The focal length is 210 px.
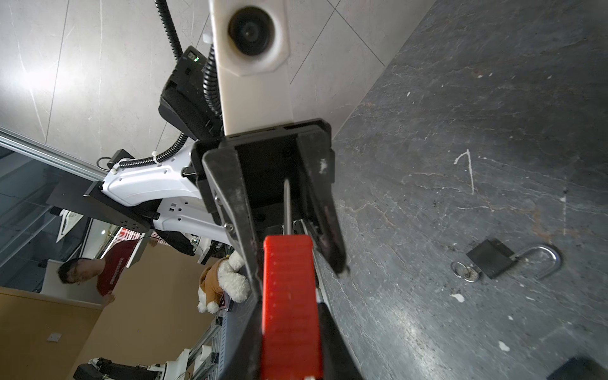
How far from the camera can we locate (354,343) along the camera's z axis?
2.63 inches

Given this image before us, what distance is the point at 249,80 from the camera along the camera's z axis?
0.119m

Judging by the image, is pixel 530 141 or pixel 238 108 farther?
pixel 530 141

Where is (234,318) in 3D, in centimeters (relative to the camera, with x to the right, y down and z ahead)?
(-18.5, 39.4, 69.7)

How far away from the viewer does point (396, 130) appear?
0.447 meters

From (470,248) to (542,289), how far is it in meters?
0.066

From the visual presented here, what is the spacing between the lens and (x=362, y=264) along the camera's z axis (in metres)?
0.386

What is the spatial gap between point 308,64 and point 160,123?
458 millimetres

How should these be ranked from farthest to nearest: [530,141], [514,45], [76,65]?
[76,65] → [514,45] → [530,141]

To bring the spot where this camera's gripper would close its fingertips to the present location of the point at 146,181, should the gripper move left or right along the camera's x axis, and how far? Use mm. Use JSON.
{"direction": "left", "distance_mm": 218}

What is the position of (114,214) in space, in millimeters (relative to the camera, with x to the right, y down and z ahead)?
(-300, 39, 362)

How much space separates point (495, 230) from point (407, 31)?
595mm

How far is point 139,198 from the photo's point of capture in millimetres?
349

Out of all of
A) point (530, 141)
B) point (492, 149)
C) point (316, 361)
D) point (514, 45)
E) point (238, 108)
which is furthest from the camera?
point (514, 45)

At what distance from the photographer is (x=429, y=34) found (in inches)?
18.84

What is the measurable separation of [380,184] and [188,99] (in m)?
0.362

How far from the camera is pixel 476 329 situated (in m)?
0.233

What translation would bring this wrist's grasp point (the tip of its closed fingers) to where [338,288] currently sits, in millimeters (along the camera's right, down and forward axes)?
(93, 127, 315)

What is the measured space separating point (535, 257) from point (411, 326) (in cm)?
15.4

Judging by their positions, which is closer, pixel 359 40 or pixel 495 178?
pixel 495 178

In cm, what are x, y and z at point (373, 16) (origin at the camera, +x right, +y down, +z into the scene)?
(22.4, -44.1, 57.6)

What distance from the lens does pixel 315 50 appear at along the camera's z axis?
59.3cm

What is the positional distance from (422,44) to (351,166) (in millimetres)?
302

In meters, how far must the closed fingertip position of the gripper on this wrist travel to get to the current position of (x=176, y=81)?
0.207

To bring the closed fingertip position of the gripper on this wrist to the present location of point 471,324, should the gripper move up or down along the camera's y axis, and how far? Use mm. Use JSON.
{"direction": "down", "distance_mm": 90}

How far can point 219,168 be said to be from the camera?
12.1 cm

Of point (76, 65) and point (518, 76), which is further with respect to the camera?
point (76, 65)
